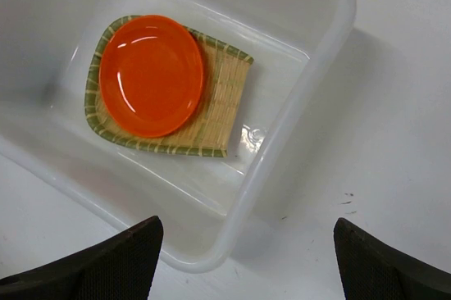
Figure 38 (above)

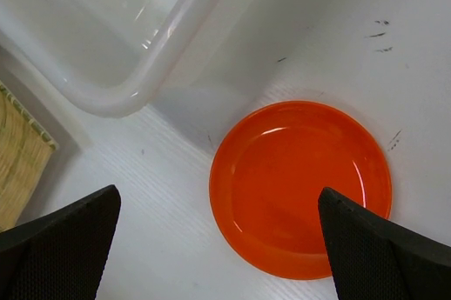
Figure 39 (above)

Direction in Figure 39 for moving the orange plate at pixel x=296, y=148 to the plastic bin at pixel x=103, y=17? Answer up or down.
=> Up
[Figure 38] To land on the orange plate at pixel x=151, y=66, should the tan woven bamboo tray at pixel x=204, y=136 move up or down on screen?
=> Up
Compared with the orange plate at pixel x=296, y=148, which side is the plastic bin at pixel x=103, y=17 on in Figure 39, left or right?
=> Left
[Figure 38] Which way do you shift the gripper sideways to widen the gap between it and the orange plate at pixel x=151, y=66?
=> Right
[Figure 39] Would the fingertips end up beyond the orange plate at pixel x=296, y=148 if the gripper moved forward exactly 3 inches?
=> No
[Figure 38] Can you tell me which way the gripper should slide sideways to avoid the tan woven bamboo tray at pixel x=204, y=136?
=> Right
